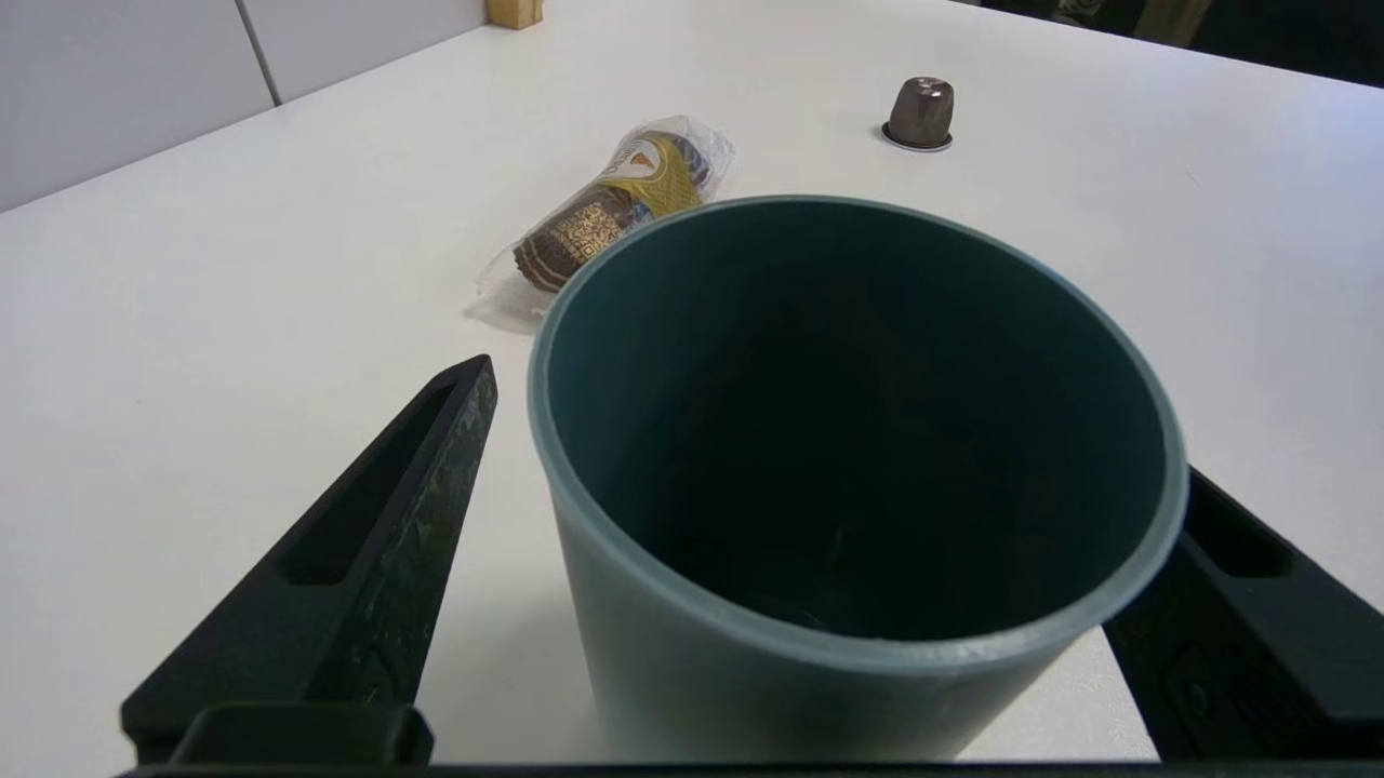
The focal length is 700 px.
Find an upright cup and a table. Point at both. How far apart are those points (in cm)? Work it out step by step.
Upright cup: at (853, 474), depth ≈ 12.5 cm
Table: at (215, 323), depth ≈ 23.2 cm
Gap across the image ≈ 19.3 cm
Depth gap = 23.2 - 12.5 = 10.7 cm
Straight-line distance = sqrt(gap across the image^2 + depth gap^2) = sqrt(19.3^2 + 10.7^2) = 22.1 cm
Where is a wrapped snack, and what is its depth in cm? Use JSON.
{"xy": [607, 210], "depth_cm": 23.1}
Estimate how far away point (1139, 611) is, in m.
0.09
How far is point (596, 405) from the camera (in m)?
0.10
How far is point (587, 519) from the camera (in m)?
0.06
